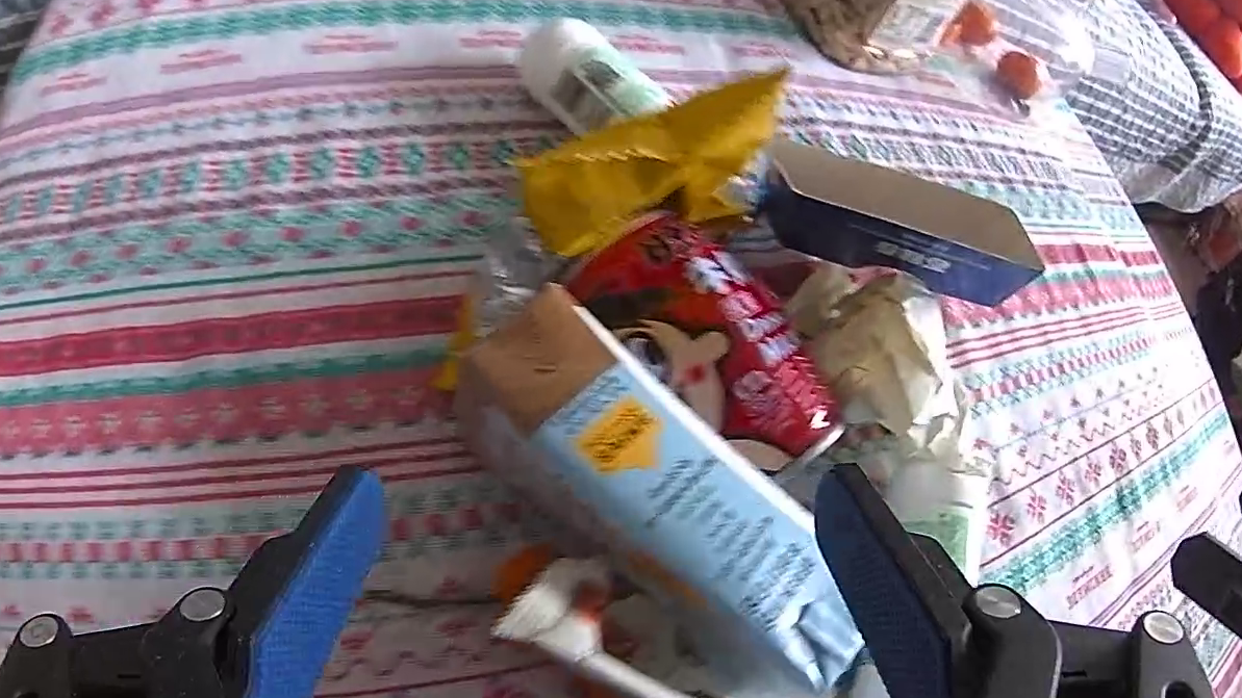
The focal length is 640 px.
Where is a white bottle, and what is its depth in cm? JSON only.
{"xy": [574, 71], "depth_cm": 23.5}
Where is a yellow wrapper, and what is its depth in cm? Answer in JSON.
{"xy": [585, 188], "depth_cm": 17.3}
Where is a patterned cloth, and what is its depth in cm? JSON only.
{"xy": [238, 198], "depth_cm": 20.6}
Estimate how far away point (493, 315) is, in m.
0.186
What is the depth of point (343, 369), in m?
0.189
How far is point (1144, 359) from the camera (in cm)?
30.1
